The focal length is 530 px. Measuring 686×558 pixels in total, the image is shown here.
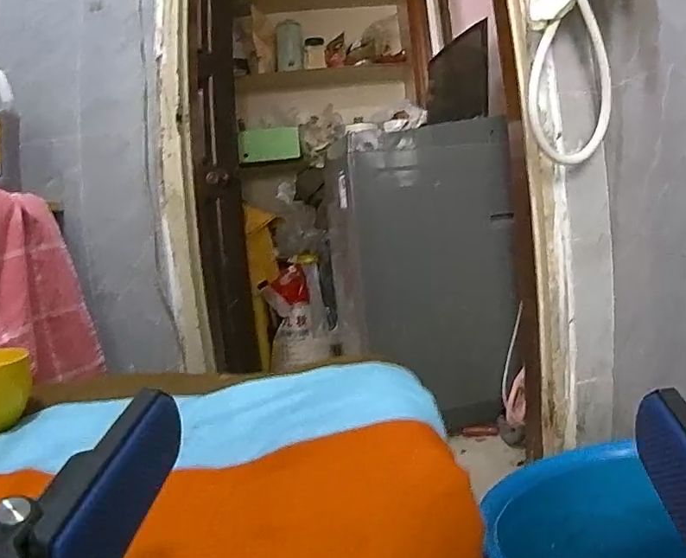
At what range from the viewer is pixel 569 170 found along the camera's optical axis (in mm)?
950

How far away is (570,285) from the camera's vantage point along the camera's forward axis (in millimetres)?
983

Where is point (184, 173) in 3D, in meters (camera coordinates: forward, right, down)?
(0.934, -0.294, -0.189)

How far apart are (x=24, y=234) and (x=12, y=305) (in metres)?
0.119

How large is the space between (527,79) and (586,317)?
0.497 metres

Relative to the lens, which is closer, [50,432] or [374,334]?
[50,432]

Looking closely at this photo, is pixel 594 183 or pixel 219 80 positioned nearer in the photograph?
pixel 594 183

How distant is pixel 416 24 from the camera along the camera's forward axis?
2071 mm

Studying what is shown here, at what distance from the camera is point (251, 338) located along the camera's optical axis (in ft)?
5.920

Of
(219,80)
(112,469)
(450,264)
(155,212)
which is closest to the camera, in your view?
(112,469)

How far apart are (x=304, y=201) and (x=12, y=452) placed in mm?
1596

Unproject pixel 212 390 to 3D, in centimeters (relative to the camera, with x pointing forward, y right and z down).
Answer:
(48.6, -12.5, 10.6)

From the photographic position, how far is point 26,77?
861 millimetres

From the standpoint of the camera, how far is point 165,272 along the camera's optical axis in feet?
3.065

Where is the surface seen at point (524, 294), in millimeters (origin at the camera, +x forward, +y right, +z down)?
(1094, 389, 36)

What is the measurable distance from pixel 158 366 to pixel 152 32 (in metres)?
0.623

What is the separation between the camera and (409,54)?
2116 mm

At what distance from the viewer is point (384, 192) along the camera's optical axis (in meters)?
1.304

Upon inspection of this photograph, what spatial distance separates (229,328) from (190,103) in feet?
3.125

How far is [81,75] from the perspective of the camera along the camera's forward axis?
0.874m

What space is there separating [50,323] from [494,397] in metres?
1.125

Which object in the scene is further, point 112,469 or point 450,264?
point 450,264

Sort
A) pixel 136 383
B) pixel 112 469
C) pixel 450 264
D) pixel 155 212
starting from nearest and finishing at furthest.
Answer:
1. pixel 112 469
2. pixel 136 383
3. pixel 155 212
4. pixel 450 264
